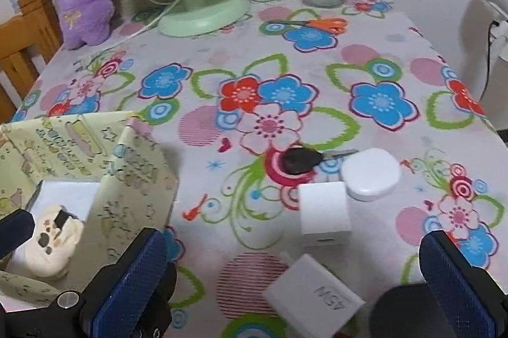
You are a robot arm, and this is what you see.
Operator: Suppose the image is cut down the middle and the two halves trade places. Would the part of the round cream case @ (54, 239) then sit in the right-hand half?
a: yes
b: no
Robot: a
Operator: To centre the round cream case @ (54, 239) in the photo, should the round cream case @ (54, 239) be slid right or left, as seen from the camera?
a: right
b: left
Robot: a
